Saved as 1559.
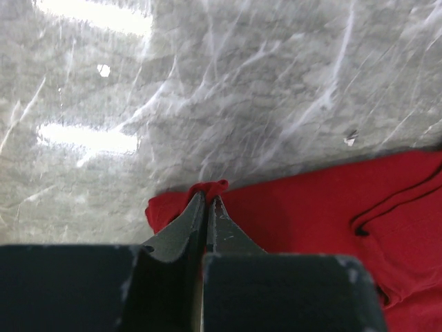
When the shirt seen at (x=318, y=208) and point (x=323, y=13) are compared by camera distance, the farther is the shirt seen at (x=318, y=208).
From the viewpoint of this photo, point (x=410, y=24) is 17.4 cm away.
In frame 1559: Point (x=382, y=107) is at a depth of 19.7 cm.
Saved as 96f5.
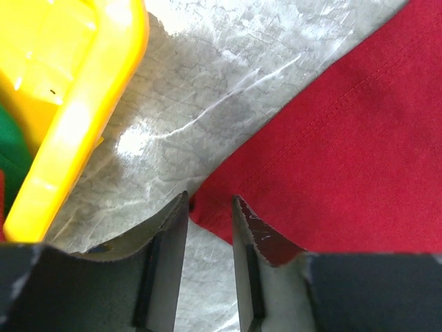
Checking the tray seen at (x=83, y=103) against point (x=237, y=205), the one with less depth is the tray seen at (x=83, y=103).
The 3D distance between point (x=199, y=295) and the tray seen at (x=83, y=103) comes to 15.6 cm.
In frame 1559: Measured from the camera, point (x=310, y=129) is 19.6 cm away.
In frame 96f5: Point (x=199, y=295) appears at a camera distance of 18.7 cm.
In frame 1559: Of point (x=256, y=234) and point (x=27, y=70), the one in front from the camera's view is point (x=27, y=70).
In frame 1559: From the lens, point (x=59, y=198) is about 18.9 cm away.
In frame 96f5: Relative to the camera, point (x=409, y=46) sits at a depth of 13.9 cm.
